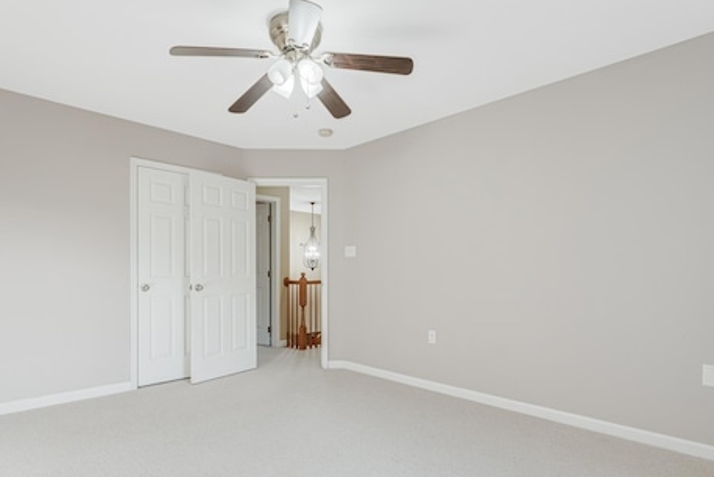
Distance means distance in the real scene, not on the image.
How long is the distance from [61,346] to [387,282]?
2.87 meters

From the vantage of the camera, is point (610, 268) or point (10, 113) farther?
point (10, 113)

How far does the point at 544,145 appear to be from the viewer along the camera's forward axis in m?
3.23

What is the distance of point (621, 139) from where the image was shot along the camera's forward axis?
9.35 ft

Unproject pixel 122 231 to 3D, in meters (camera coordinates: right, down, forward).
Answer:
(-2.09, -0.05, 3.90)

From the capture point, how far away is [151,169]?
414 centimetres

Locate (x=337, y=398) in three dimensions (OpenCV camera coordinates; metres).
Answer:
(-0.17, 1.36, 3.59)

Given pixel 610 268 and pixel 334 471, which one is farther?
pixel 610 268

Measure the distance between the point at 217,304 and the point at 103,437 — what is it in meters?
1.79

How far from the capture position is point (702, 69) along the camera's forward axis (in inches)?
101

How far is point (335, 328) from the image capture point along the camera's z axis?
4.72 m

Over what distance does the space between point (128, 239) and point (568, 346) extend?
373 cm

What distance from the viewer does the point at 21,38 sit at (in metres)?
2.63

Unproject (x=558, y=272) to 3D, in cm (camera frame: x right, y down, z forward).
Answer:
(144, 25, 309)

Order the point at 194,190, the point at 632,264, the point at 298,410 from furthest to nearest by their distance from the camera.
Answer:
the point at 194,190, the point at 298,410, the point at 632,264

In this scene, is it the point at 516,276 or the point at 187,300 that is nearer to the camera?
the point at 516,276

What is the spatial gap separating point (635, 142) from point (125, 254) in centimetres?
406

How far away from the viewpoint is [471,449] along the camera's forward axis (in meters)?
2.53

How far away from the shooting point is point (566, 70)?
3.02 m

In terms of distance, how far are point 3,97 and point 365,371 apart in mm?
3821

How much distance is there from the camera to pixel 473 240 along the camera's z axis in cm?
364

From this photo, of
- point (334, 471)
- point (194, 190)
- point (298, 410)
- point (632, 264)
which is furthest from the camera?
point (194, 190)

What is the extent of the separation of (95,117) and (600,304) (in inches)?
166
